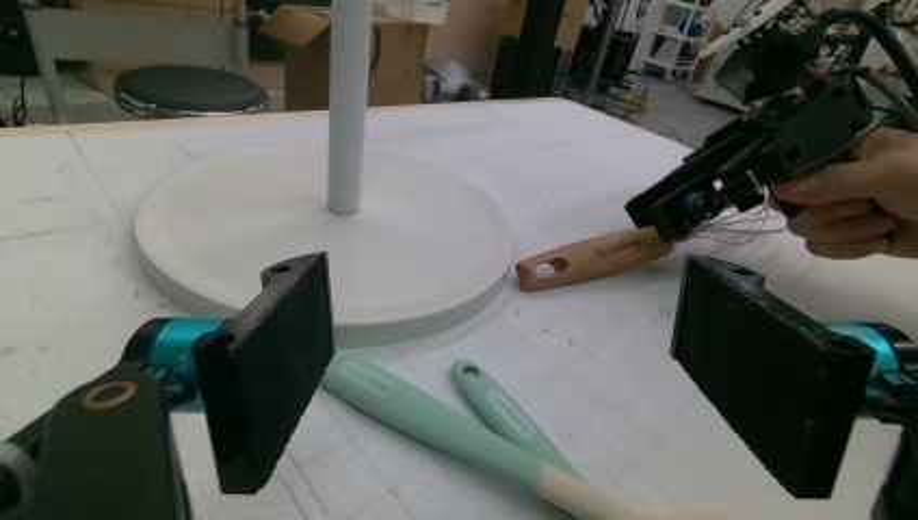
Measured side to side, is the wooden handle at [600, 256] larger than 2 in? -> no
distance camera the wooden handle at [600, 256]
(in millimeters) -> 279 mm
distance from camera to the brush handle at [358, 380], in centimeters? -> 18 cm
